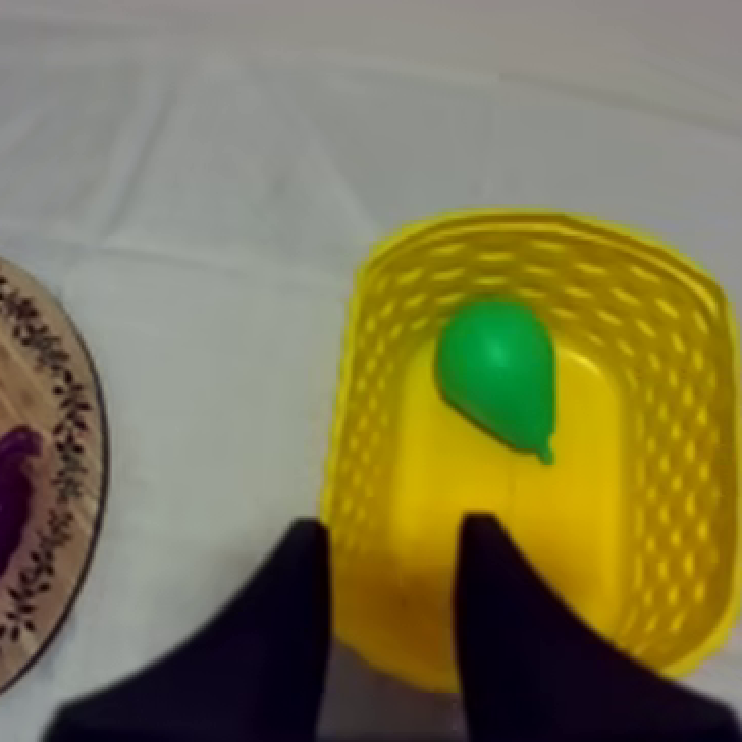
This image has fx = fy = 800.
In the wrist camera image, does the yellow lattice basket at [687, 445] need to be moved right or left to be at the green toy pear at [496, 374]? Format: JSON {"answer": "left"}
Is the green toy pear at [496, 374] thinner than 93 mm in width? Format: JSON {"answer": true}
